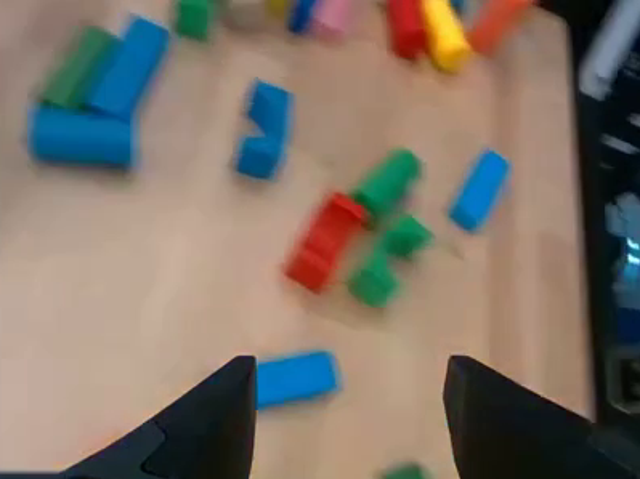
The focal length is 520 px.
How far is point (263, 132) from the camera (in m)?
0.38
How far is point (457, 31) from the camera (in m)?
0.46
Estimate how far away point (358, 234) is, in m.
0.38
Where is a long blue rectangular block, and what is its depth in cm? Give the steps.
Location: (132, 63)
Opposite edges: (109, 57), (149, 79)
Size in the image = sqrt((149 - 109)**2 + (79 - 57)**2) = 46 px
Physical size ~ 3.0 cm
Distance = focal length * physical size / size in the image = 520 * 3.0 / 46 = 33.9 cm
